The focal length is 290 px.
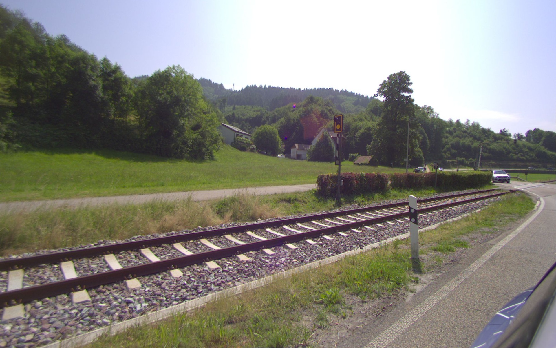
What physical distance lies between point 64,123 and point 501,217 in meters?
47.9

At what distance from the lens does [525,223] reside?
27.5 ft

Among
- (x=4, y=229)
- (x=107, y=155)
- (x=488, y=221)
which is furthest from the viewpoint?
(x=107, y=155)

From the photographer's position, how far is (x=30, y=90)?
36.8 metres

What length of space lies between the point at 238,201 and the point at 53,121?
41.8m

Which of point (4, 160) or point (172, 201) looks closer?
point (172, 201)

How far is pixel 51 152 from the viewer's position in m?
34.8

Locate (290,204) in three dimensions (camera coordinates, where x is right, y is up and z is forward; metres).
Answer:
(0.69, -1.45, 12.67)

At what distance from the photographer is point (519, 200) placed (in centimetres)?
1501

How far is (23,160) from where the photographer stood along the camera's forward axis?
3013 cm

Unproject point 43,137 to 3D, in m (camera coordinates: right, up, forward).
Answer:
(-28.99, 4.06, 36.01)

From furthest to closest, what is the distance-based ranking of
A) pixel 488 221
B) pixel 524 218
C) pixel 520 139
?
pixel 520 139, pixel 524 218, pixel 488 221

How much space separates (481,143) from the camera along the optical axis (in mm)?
44664

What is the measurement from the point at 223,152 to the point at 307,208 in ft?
203

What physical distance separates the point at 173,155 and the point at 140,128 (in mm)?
7249

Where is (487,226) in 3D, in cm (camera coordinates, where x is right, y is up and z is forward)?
(601, -150, 812)

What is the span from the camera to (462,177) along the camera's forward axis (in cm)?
2642

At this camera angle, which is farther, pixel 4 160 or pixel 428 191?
pixel 4 160

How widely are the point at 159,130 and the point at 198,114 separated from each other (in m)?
7.69

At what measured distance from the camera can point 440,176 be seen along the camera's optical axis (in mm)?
23519

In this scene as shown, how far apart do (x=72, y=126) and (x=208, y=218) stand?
135 ft

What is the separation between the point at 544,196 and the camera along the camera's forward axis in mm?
18556

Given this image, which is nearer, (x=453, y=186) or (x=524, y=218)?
(x=524, y=218)
